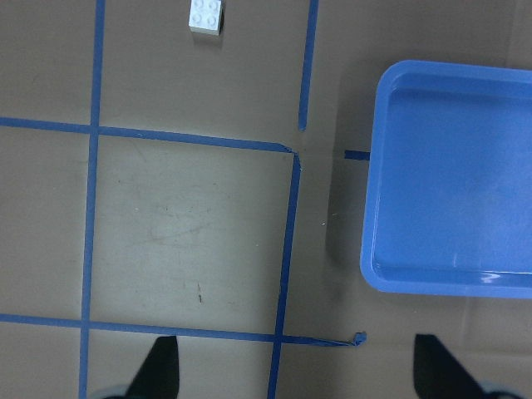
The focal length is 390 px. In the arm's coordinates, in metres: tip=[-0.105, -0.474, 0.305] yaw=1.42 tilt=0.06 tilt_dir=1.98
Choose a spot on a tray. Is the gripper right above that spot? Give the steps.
Tray: pixel (454, 178)
Where the gripper would land: (267, 227)
Offset right in the image ≈ 0.229 m
Offset up in the image ≈ 0.054 m
Image right, in the arm's axes = (cos(yaw), sin(yaw)) = (cos(1.42), sin(1.42)) = (0.150, 0.989)
Image up, in the arm's axes = (-sin(yaw), cos(yaw)) = (-0.989, 0.150)
Move = offset right × image right + offset up × image up = 0.229 × (0.150, 0.989) + 0.054 × (-0.989, 0.150) = (-0.019, 0.235) m
New position = tip + move = (-0.105, -0.474) + (-0.019, 0.235) = (-0.124, -0.239) m
Length of the move = √((-0.019)² + 0.235²) = 0.236 m
Lined up (within 0.02 m)? 0.236 ≥ 0.02, so no
